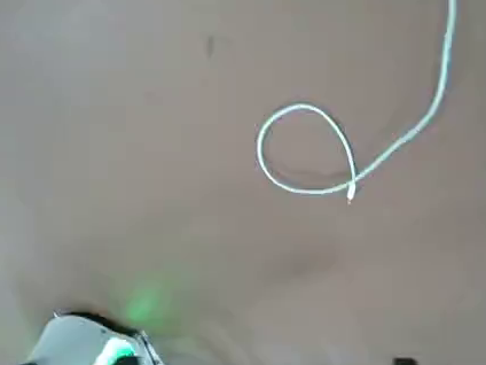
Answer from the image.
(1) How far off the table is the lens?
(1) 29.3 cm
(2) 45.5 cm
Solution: 2
